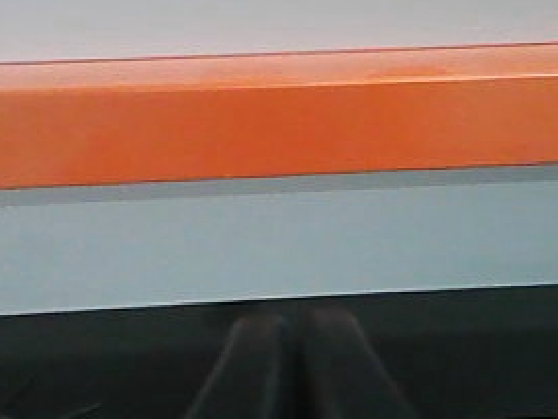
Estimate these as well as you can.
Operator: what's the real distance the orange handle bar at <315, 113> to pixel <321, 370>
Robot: Roughly 11.6 centimetres in a straight line.
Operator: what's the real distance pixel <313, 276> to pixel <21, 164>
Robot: Roughly 7.7 centimetres in a straight line.
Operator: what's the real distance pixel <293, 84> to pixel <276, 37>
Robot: Roughly 2.2 centimetres in a straight line.
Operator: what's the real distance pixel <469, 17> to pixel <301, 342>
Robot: Roughly 13.9 centimetres in a straight line.
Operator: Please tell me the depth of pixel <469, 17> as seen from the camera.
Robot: Roughly 22.8 centimetres.
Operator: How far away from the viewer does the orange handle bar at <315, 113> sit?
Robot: I'd estimate 21.1 centimetres.
